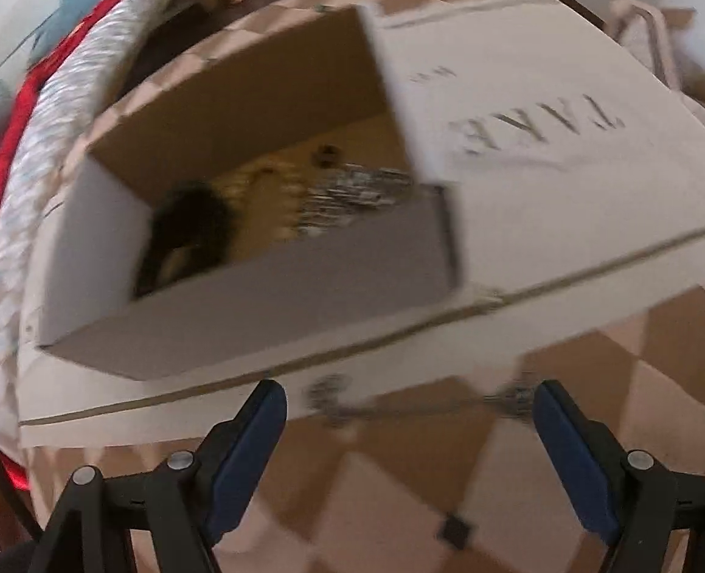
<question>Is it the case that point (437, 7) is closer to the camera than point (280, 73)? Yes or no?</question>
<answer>No.</answer>
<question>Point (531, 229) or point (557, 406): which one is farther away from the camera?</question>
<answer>Point (531, 229).</answer>
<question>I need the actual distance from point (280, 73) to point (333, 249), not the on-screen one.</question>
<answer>About 119mm.</answer>
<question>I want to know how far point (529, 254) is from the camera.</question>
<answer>About 144mm.</answer>
